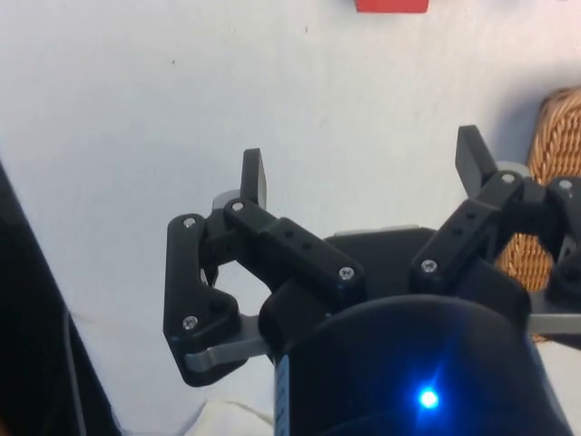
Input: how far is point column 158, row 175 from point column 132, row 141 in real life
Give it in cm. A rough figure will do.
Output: 4
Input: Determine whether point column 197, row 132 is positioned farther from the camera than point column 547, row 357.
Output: no
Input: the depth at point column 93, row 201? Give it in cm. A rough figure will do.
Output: 55
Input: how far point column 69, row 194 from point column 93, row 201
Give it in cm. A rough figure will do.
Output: 2
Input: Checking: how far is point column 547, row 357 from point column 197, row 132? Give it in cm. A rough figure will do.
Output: 54
